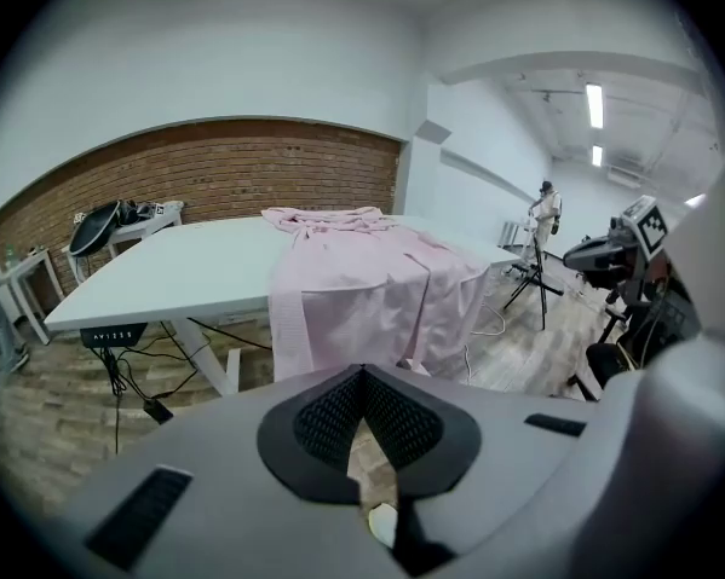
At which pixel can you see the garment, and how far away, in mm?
(360, 277), 255 mm

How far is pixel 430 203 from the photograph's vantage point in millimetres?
1892

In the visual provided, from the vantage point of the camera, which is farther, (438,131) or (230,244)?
(438,131)

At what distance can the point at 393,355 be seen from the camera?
1.226ft

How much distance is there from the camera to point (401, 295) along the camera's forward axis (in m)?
0.297

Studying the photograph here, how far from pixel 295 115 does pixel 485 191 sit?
3094 millimetres

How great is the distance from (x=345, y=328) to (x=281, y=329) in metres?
0.092

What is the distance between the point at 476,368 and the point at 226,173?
7.459ft

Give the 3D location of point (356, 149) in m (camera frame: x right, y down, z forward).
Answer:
(-0.053, -1.312, 1.436)

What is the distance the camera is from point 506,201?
2.983 m

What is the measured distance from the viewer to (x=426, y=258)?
1.145ft

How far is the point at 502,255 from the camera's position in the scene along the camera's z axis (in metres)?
0.477

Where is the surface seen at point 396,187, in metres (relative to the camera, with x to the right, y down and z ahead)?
(0.375, -1.111, 1.813)

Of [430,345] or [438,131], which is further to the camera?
[438,131]

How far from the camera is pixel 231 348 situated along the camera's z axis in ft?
3.075

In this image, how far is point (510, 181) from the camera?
2.597 metres

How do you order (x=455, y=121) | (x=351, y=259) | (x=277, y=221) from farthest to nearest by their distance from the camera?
(x=455, y=121), (x=277, y=221), (x=351, y=259)

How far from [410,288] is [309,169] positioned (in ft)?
5.176
